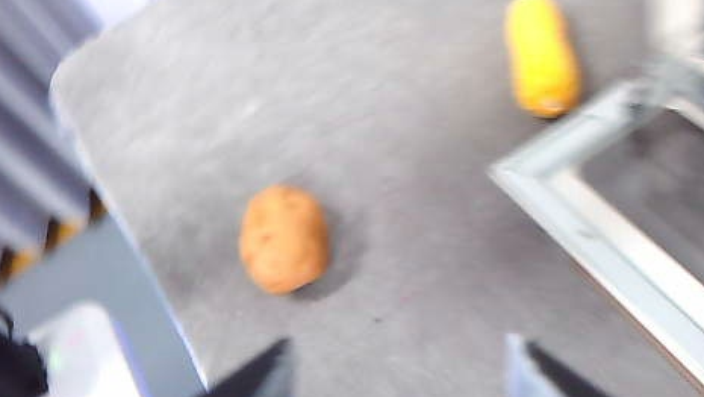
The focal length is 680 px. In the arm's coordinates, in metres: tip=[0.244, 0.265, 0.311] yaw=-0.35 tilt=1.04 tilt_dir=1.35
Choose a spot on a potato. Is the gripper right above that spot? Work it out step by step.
Potato: pixel (282, 238)
Spot straight below the gripper: below the image
Offset right in the image ~ -0.145 m
Offset up in the image ~ 0.222 m
Image right, in the arm's axes = (cos(yaw), sin(yaw)) = (cos(-0.35), sin(-0.35)) = (0.939, -0.343)
Image up, in the arm's axes = (-sin(yaw), cos(yaw)) = (0.343, 0.939)
Move = offset right * image right + offset up * image up = -0.145 * (0.939, -0.343) + 0.222 * (0.343, 0.939) = (-0.060, 0.258) m
Target = tip + move = (0.244, 0.265) + (-0.060, 0.258) = (0.184, 0.523) m
Distance to move = sqrt((-0.060)**2 + 0.258**2) = 0.265 m
Lined up (within 0.02 m)? 0.265 >= 0.02, so no
